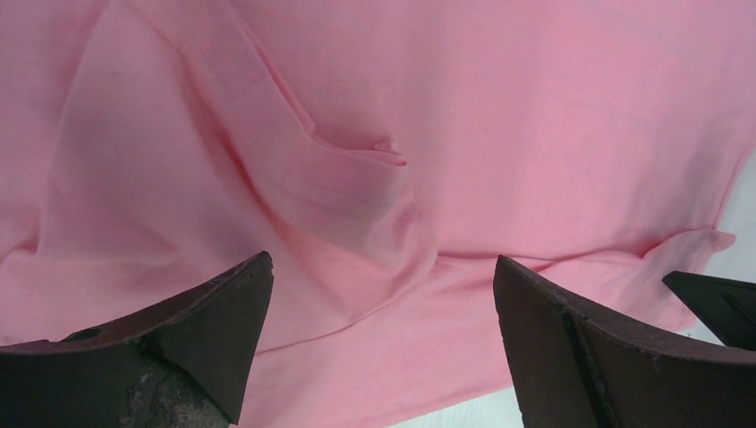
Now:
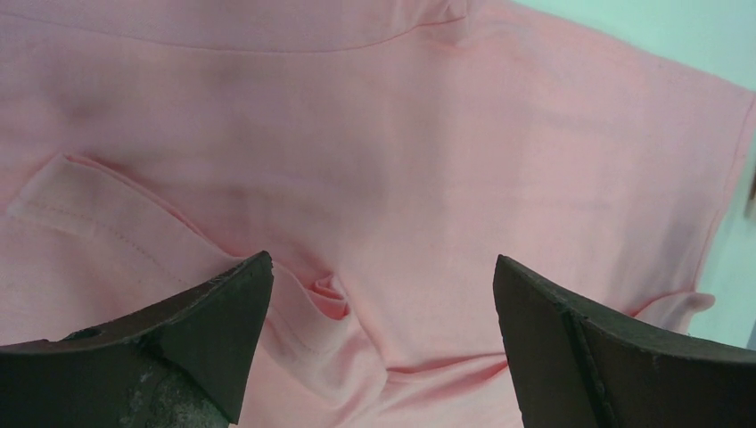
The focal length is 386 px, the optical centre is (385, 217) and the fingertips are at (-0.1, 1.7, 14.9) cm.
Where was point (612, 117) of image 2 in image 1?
[656, 23]
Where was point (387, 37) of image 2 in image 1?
out of view
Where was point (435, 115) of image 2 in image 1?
out of view
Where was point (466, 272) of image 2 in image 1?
[517, 163]
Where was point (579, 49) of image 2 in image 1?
out of view
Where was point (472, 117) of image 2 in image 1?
out of view
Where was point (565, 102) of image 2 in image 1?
out of view
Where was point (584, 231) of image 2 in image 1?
[620, 142]
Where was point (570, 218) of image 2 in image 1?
[609, 124]
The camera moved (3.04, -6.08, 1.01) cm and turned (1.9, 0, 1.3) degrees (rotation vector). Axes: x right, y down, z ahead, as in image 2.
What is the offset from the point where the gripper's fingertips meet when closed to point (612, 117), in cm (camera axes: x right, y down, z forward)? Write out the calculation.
In image 1: (656, 23)
Lens distortion: small
Corrected for the turn = (656, 23) rotated by (-1.9, 0, -1.3) degrees = (647, 33)
Disparity in y = 33 - 117 = -84 px
Pixels from centre = 33 - 217 = -184 px
Depth = (focal length * move down - pixels from centre * move ahead) / disparity = (386 * (-6.08) - (-184) * 1.01) / (-84) = (-2346.88 - (-185.84)) / (-84) = -2161.04 / (-84) = 25.7 cm
Right of the camera ≈ 15.3 cm
Down from the camera ≈ -6.8 cm
Offset = (right, down, depth) - fingertips = (15.3, -6.8, 25.7) - (-0.1, 1.7, 14.9) = (15.4, -8.5, 10.8) cm
Is that point where the fingertips would close? no
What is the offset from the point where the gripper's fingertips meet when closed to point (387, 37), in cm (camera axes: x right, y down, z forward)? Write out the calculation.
In image 1: out of view, so can't triangulate
Depth ≈ 16.7 cm
Right of the camera = (x - centre x) * depth / focal length = (387 - 385) * 16.7 / 386 = 0.1 cm
Down from the camera = (y - centre y) * depth / focal length = (37 - 217) * 16.7 / 386 = -7.8 cm
Offset = (right, down, depth) - fingertips = (0.1, -7.8, 16.7) - (-0.1, 1.7, 14.9) = (0.2, -9.5, 1.8) cm
Is that point where the fingertips would close? no
